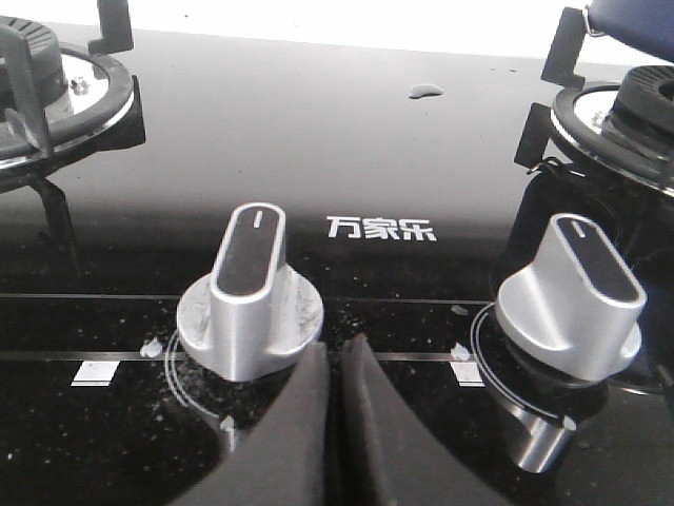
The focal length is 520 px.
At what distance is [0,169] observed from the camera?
0.824ft

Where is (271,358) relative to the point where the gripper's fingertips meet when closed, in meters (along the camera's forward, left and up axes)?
(0.026, 0.018, -0.002)

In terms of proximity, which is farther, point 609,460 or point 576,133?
point 576,133

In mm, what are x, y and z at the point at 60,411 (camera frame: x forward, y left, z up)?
(152, 80, -52)

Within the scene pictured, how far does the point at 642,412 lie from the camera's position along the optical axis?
0.165 meters

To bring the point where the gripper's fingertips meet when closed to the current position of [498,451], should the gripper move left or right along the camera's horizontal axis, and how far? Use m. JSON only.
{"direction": "right", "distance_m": 0.047}

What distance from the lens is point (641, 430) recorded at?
0.160 m

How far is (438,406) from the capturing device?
6.33 inches

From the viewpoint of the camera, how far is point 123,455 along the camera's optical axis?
14.2 cm

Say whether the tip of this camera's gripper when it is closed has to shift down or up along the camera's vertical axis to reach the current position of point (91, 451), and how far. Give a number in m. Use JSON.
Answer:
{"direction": "down", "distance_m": 0.027}

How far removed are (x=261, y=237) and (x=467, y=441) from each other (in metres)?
0.084

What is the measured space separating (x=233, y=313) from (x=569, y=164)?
24.7cm

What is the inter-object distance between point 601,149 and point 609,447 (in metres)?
0.204

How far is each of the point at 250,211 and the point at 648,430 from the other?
13.8 cm

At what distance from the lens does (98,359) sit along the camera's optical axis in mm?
168

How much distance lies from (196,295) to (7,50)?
17.0 cm

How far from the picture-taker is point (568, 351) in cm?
15.3

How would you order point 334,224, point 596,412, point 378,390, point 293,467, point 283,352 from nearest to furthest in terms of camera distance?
point 293,467 → point 378,390 → point 283,352 → point 596,412 → point 334,224

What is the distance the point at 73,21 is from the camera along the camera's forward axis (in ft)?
1.622

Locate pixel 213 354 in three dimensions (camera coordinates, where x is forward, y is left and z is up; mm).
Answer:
(139, 33, -33)

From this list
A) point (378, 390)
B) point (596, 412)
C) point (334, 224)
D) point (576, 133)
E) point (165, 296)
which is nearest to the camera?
point (378, 390)

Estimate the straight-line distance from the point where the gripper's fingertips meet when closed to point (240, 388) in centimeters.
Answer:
5.7

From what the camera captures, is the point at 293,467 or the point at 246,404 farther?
the point at 246,404

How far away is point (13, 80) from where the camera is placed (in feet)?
0.805

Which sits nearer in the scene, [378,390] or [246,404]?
[378,390]

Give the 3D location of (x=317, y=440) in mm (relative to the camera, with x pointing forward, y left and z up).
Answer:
(75, 3, -30)

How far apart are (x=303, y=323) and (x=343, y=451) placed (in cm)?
5.5
